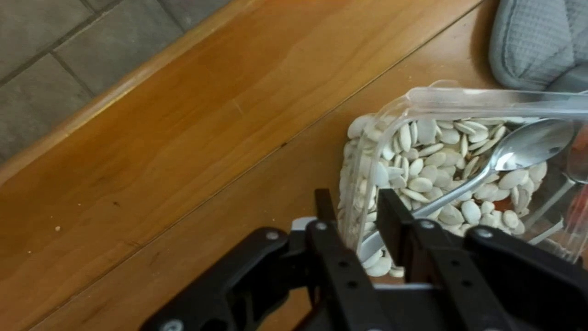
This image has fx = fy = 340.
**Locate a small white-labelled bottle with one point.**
small white-labelled bottle not visible

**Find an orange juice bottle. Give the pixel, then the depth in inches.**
not in the image

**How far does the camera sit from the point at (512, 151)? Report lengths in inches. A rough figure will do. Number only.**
9

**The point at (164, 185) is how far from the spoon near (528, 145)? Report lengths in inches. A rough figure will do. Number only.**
10

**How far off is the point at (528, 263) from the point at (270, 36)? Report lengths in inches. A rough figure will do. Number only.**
7

